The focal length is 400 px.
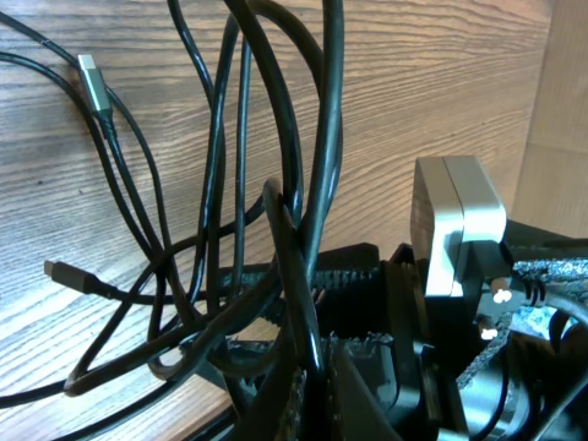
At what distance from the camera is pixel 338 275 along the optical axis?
179 millimetres

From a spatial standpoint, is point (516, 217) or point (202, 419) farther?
point (516, 217)

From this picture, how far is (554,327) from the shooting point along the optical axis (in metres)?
0.173

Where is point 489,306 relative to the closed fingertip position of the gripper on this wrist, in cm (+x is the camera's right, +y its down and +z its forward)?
(5.9, -0.5, 3.2)

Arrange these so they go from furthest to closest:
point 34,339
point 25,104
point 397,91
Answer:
point 397,91, point 34,339, point 25,104

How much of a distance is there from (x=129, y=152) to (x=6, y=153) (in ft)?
0.211

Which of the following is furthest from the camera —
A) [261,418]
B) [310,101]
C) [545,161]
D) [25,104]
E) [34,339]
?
[545,161]

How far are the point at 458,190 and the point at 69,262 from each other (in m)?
0.244

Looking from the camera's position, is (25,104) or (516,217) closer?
(25,104)

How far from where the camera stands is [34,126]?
23.0 cm

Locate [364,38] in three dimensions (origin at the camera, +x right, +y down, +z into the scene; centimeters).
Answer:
(6.6, -16.9, 36.6)

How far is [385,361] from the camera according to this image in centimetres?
14.4

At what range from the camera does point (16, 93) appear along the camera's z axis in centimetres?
22.0

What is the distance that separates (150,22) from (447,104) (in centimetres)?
37.3

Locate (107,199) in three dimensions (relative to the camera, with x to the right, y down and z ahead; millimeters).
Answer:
(-121, -14, 268)

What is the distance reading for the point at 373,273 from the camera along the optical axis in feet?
0.583

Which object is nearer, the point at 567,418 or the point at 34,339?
the point at 567,418

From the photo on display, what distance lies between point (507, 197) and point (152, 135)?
668mm

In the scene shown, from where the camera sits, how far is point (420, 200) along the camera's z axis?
0.475 feet

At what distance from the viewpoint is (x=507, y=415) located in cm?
16.7

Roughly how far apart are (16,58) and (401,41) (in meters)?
0.328

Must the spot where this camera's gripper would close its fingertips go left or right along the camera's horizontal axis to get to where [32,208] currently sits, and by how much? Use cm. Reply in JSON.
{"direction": "left", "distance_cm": 15.9}

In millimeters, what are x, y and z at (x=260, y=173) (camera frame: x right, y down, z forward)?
(-28, -40, 339)

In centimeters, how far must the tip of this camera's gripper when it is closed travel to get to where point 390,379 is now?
5.8

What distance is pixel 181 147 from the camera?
0.948 feet

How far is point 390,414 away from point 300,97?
26.8 cm

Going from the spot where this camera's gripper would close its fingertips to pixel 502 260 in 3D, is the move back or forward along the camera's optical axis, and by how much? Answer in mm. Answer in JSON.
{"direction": "forward", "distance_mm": 28}
